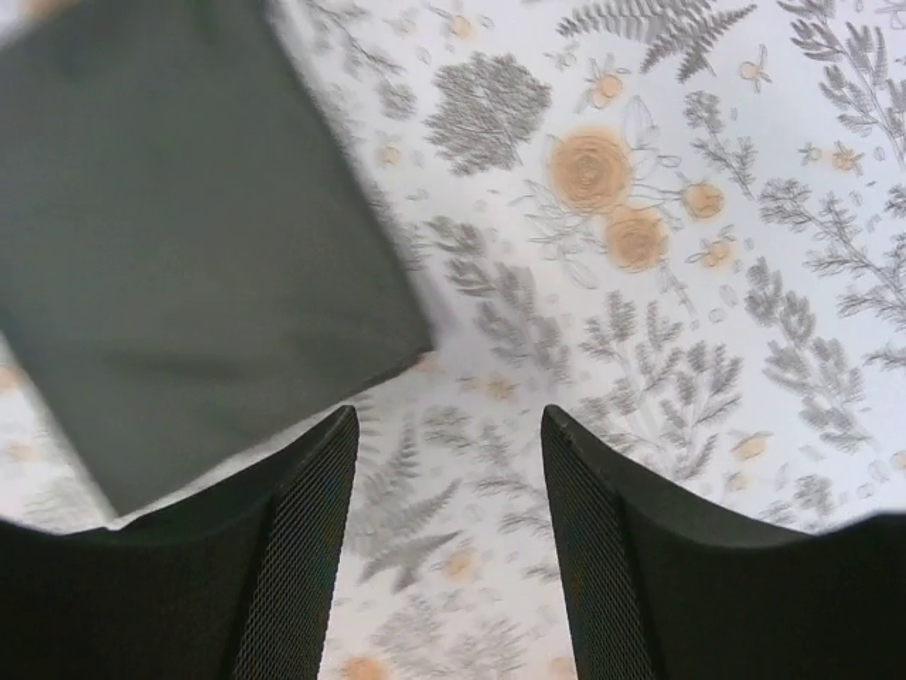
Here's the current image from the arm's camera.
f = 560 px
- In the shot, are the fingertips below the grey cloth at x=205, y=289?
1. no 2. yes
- 2. yes
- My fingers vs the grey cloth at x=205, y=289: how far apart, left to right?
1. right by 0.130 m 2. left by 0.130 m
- 2. left by 0.130 m
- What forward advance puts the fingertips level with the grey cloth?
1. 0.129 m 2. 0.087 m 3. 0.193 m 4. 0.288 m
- 1. 0.129 m
